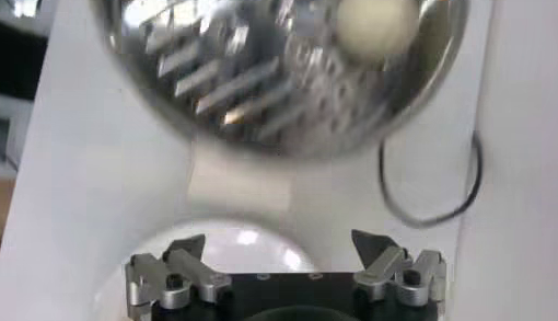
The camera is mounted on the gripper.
How far back from the lens is the spot at pixel (157,67)? Give it in cm.
31.3
The spot at pixel (113,47) or the spot at pixel (258,49), farther from camera?
spot at pixel (258,49)
What depth does the camera see the spot at pixel (72,60) at? Give it in cm.
44.1
the depth at the spot at pixel (256,236)? Give it in cm.
44.6
